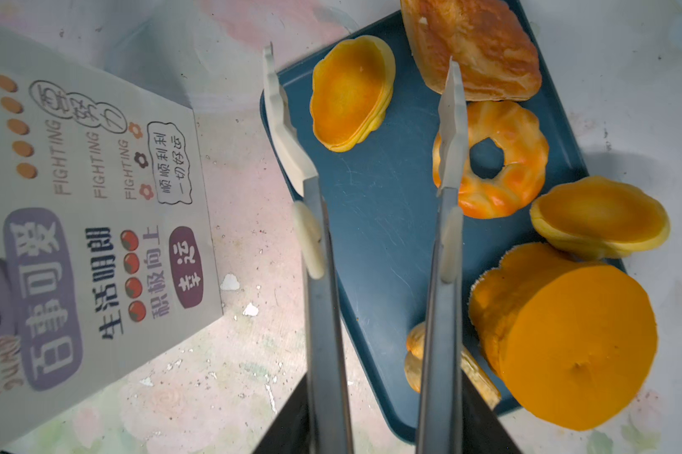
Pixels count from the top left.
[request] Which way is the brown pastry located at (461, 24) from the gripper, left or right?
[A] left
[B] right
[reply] [B] right
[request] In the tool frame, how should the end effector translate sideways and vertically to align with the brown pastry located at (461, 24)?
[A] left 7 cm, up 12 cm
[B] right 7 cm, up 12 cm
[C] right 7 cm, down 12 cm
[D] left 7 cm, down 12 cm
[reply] [B] right 7 cm, up 12 cm
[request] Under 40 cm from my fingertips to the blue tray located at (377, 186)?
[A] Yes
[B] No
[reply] [A] Yes
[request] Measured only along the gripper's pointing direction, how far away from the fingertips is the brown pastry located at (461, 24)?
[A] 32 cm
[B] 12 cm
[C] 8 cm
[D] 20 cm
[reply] [D] 20 cm
